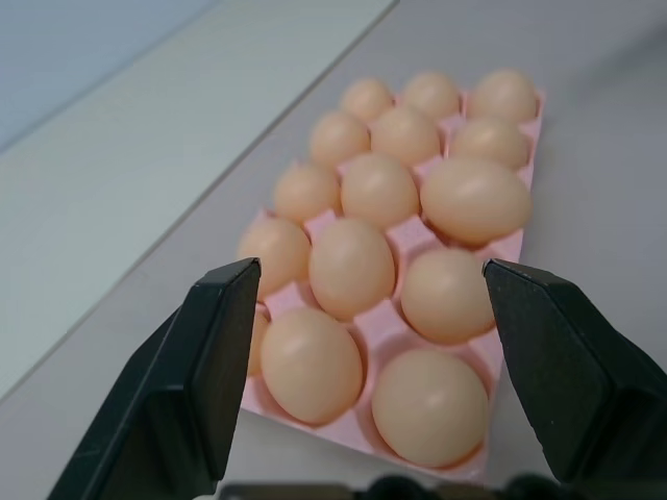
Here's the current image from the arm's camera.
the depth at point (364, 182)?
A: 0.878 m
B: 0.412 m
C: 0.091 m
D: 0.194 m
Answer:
D: 0.194 m
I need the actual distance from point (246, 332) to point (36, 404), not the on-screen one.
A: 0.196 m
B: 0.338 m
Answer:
A: 0.196 m
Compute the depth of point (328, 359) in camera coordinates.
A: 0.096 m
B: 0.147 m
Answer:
B: 0.147 m
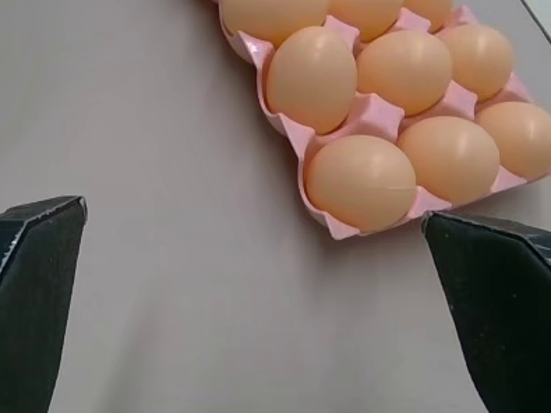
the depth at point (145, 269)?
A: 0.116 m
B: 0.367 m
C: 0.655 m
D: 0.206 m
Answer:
D: 0.206 m
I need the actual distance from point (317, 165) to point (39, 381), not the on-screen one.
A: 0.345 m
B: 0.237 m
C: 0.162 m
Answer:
C: 0.162 m
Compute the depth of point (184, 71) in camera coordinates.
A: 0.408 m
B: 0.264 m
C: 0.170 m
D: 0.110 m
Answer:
B: 0.264 m
